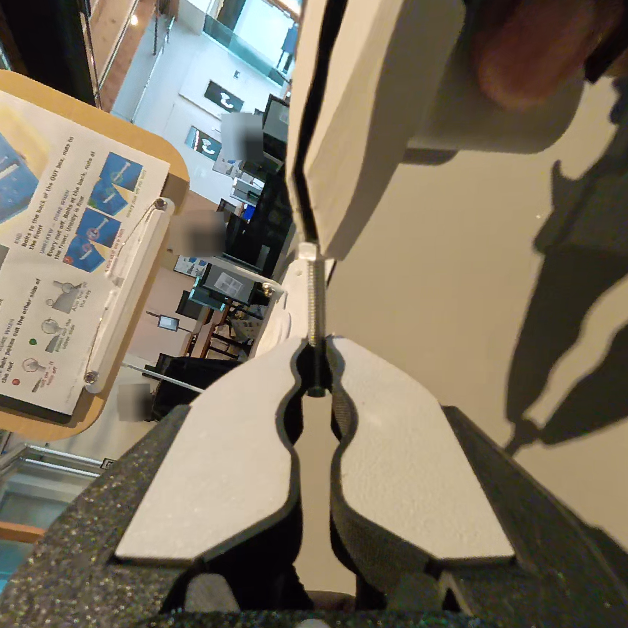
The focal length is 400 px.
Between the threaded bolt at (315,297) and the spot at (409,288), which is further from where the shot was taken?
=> spot at (409,288)
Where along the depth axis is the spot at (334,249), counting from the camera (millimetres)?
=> 106
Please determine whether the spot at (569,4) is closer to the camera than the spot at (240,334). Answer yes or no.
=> yes
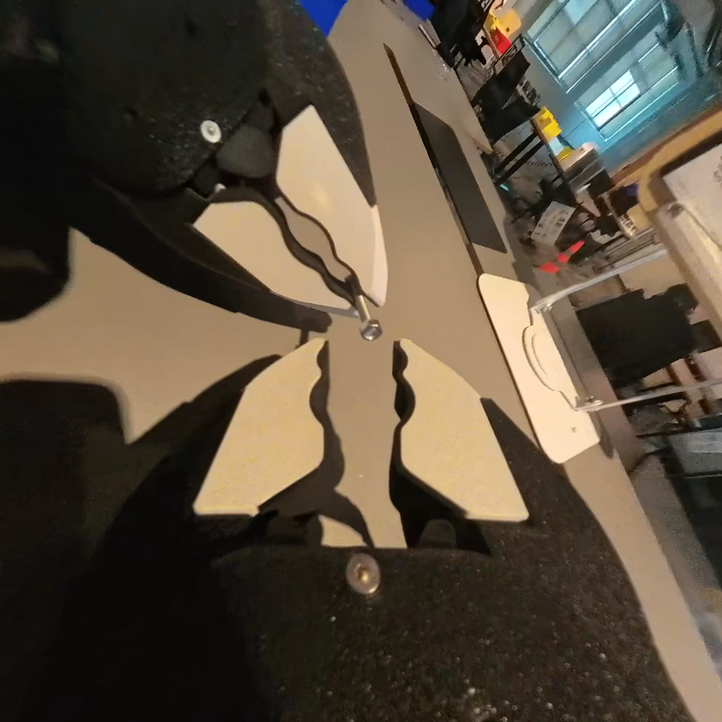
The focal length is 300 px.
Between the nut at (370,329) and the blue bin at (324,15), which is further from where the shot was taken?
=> blue bin
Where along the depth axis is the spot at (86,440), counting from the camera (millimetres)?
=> 120
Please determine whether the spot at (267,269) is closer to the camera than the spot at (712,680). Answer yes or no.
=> yes
